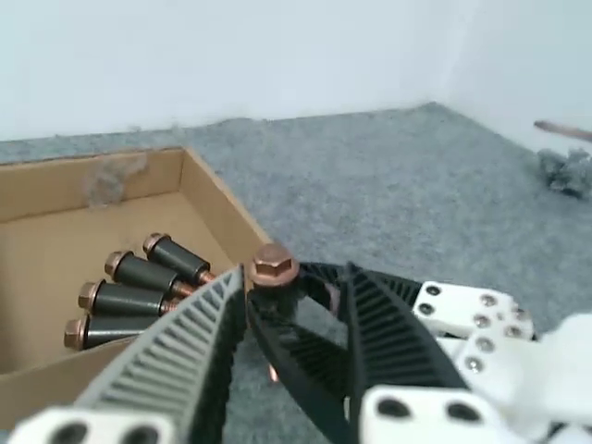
Need depth of the surface at x=545, y=317 from the camera. approx. 32.7 cm
Need depth of the surface at x=404, y=104 from the camera. approx. 66.8 cm
Need depth of the surface at x=380, y=67 from the camera. approx. 59.2 cm
Need depth of the surface at x=31, y=13 from the camera. approx. 33.3 cm
Need depth of the surface at x=27, y=108 from the camera. approx. 37.3 cm
Need depth of the surface at x=424, y=362 from the camera. approx. 8.6 cm
The surface at x=469, y=403 is less than 5 cm from camera, true? Yes or no? no
how far apart the surface at x=545, y=317 and the surface at x=469, y=403 approx. 30.3 cm
